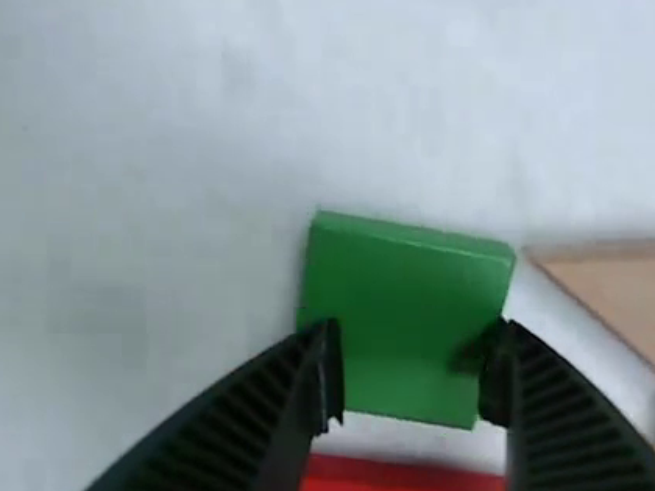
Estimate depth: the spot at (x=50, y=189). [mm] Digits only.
127
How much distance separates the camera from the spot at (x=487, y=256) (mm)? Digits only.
115
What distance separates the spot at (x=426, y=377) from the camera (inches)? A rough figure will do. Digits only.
5
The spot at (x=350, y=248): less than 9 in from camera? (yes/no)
yes
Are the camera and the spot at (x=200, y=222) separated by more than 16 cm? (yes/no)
no
